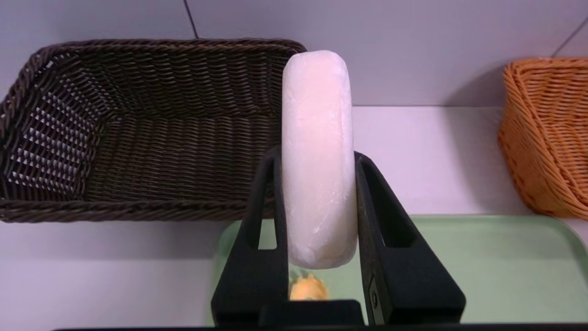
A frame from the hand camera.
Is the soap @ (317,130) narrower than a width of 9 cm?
yes
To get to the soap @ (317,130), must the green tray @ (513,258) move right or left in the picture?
left
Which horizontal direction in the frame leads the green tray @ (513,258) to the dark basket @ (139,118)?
left
